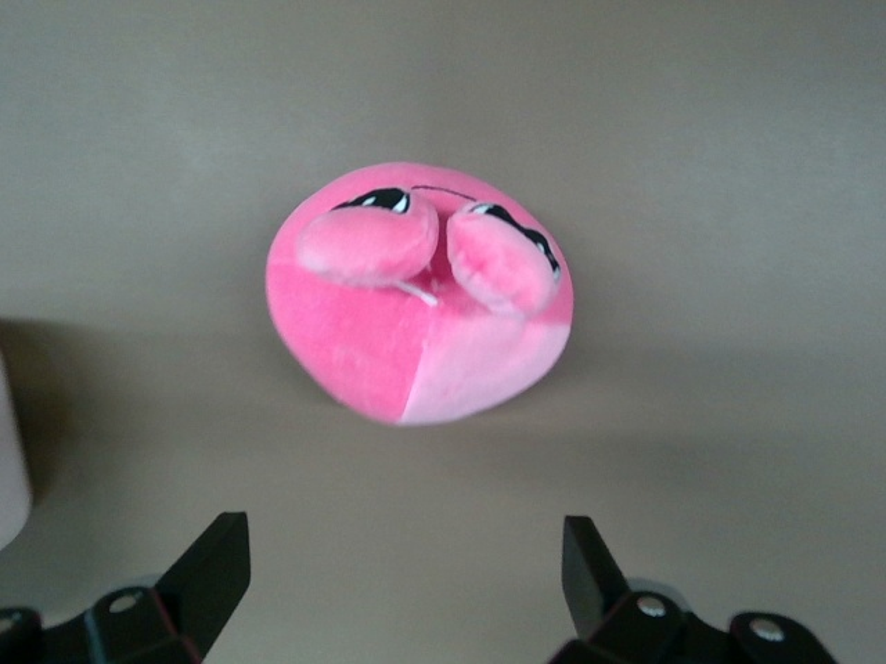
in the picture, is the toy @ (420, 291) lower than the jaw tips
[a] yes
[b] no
b
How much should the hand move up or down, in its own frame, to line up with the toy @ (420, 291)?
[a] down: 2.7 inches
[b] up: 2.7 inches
b
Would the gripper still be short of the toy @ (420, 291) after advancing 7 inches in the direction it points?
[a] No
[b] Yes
a
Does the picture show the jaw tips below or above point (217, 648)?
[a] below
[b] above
b
